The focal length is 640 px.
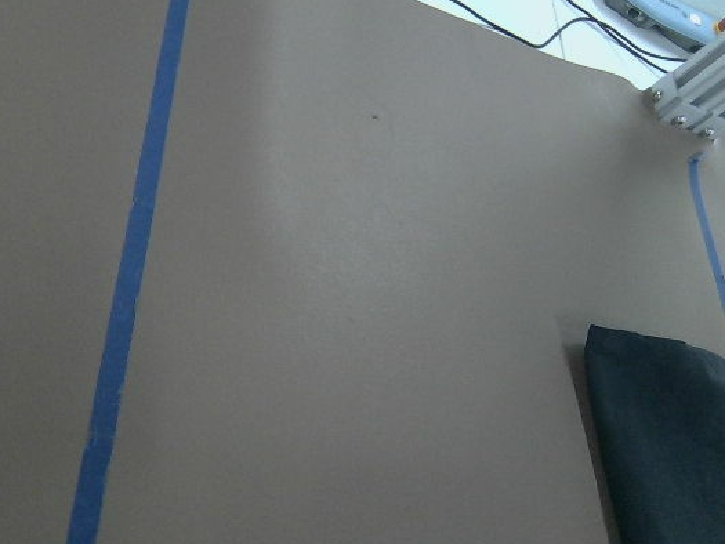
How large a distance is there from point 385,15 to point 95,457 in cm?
32.8

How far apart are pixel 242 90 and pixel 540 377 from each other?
225 millimetres

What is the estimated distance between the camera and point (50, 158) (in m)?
0.282

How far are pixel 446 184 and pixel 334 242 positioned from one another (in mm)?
92

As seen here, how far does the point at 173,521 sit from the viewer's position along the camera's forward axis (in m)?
0.240

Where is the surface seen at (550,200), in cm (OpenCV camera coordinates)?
(12.2, -4.6, 42.2)

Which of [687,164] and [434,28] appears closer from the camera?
[434,28]

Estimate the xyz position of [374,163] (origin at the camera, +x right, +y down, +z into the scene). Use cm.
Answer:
(0.7, -6.2, 36.7)

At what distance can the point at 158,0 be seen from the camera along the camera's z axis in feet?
1.141

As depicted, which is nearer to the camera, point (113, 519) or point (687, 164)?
point (113, 519)

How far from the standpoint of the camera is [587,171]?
1.490ft

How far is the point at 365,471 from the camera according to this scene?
28.3cm

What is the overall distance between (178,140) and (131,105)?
0.028m

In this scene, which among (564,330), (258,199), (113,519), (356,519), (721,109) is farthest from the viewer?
(721,109)

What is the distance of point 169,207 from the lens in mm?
297

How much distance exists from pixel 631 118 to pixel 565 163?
105 millimetres

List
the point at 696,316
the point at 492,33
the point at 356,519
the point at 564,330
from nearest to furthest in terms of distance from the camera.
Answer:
the point at 356,519 → the point at 564,330 → the point at 696,316 → the point at 492,33

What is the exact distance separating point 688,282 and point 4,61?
43.2cm

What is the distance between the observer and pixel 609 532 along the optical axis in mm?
329

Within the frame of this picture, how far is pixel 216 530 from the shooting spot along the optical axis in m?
0.245

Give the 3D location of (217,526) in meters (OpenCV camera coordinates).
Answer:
(-0.056, 0.099, 0.246)

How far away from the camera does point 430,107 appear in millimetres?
410

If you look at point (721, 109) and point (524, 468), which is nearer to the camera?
point (524, 468)
